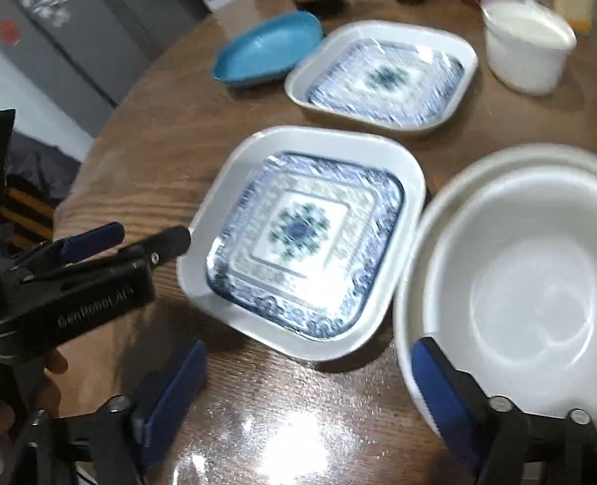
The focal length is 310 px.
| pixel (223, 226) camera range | 231 mm |
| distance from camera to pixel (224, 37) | 410 mm |
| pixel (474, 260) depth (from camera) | 139 mm |
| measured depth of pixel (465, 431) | 62 mm |
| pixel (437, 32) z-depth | 230 mm |
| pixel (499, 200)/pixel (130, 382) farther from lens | pixel (130, 382) |
